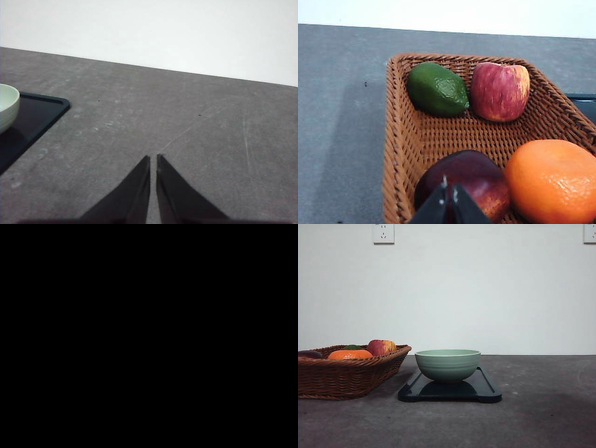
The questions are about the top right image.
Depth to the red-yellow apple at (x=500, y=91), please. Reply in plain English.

The red-yellow apple at (x=500, y=91) appears at a camera distance of 338mm.

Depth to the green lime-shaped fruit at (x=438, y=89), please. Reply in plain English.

The green lime-shaped fruit at (x=438, y=89) appears at a camera distance of 349mm.

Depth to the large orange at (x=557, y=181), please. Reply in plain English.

The large orange at (x=557, y=181) appears at a camera distance of 214mm.

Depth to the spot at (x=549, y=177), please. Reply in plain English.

The spot at (x=549, y=177) appears at a camera distance of 216mm.

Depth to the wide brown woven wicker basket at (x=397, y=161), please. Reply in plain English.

The wide brown woven wicker basket at (x=397, y=161) appears at a camera distance of 217mm.

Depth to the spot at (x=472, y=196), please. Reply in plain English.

The spot at (x=472, y=196) appears at a camera distance of 197mm.

